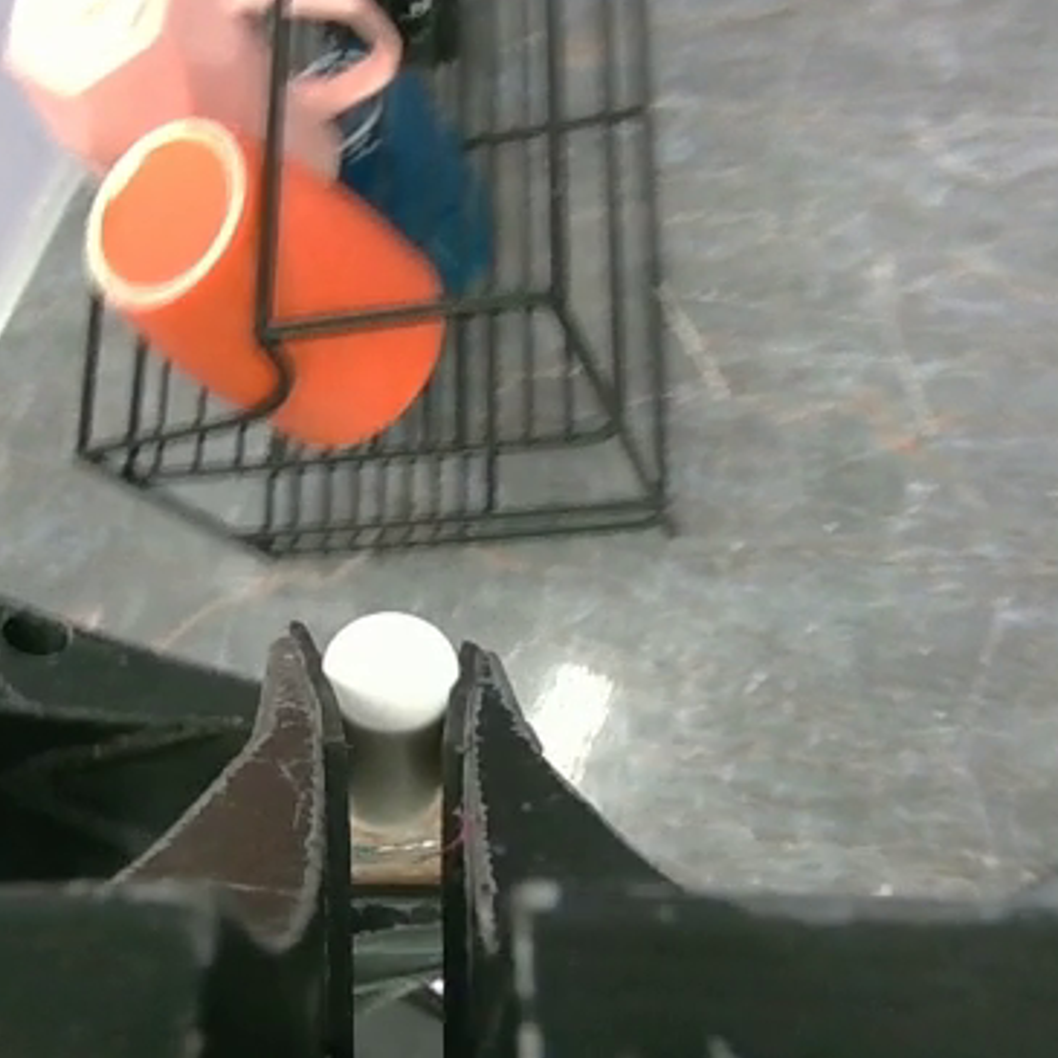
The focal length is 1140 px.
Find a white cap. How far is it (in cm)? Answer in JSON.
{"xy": [392, 665], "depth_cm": 12.9}
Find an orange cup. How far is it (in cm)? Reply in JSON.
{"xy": [175, 224], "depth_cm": 32.5}
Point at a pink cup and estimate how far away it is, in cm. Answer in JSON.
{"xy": [128, 42], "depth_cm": 34.4}
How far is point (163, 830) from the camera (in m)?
0.19
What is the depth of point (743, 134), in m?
0.54
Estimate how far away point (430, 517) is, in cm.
51.8
